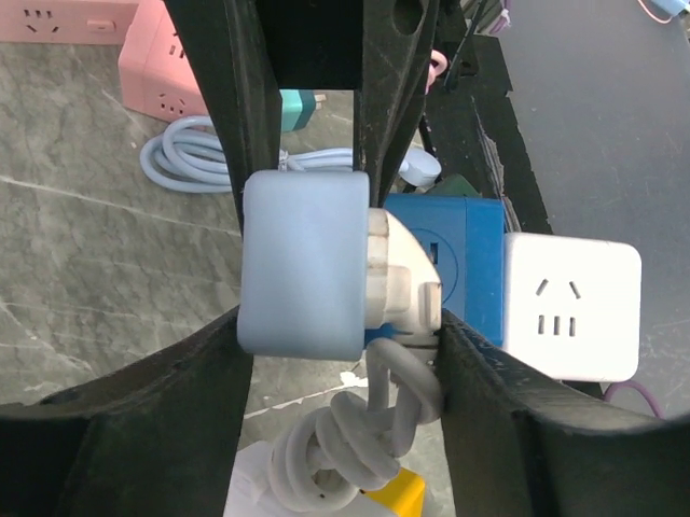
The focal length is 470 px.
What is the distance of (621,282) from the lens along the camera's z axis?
17.7 cm

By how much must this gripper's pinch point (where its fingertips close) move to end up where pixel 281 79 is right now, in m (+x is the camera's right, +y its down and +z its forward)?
(-0.024, -0.087, 0.031)

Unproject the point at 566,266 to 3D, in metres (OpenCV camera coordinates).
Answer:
(0.086, 0.003, 0.177)

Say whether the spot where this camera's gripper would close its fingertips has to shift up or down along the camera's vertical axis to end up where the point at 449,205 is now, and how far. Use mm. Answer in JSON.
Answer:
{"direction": "up", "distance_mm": 38}

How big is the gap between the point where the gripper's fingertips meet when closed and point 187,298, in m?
0.220

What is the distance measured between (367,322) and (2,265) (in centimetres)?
29.2

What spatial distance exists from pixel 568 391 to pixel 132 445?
0.076m

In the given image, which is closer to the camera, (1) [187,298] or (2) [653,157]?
(1) [187,298]

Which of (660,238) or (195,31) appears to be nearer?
(195,31)

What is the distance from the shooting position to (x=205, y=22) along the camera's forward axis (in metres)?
0.125

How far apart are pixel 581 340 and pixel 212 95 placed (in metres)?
0.155

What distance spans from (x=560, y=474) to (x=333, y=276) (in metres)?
0.061

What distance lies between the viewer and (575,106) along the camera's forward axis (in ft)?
1.754

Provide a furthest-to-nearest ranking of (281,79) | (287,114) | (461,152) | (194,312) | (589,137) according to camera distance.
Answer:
(589,137), (461,152), (287,114), (194,312), (281,79)

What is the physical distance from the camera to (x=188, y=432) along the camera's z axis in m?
0.100

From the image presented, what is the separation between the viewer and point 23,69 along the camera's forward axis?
0.334 metres

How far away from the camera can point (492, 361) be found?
0.098 metres

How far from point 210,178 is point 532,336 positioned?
26.3 cm

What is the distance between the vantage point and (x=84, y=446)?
0.207 ft

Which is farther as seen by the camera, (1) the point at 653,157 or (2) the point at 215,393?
(1) the point at 653,157

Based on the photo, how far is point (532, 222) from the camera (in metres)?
0.465

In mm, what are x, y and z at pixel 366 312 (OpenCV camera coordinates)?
(5, 13, 114)

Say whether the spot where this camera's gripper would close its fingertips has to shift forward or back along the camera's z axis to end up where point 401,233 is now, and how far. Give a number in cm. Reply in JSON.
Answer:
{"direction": "back", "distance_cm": 2.8}

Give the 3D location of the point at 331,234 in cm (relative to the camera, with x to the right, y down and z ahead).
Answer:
(-0.3, -0.6, 10.7)

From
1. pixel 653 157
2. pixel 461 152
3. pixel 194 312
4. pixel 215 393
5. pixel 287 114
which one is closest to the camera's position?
pixel 215 393

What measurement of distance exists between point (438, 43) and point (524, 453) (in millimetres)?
467

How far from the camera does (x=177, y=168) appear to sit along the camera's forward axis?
35.1 centimetres
